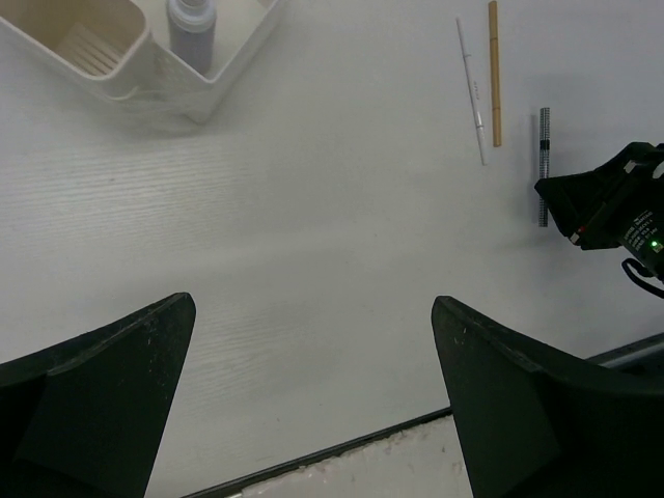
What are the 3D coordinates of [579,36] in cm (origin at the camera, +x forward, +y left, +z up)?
(47.0, -29.5, 25.7)

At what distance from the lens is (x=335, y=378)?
38.3 centimetres

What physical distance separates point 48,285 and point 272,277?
6.70 inches

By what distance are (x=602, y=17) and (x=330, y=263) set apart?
17.78 inches

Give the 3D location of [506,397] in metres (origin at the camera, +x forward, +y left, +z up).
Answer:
(0.089, -0.040, -0.032)

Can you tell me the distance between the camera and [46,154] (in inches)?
11.62

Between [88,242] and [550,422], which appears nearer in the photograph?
[550,422]

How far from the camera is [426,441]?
42.0 centimetres

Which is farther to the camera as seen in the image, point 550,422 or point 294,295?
point 294,295

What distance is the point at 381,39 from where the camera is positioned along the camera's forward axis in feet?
1.26

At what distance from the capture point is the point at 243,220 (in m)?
0.35

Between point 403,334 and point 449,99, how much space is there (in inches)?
9.62

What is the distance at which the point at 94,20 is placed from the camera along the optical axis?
241 millimetres

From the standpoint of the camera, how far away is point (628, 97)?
503 mm

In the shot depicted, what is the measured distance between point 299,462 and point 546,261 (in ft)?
1.14

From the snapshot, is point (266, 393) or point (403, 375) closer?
point (266, 393)

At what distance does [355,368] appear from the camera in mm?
389
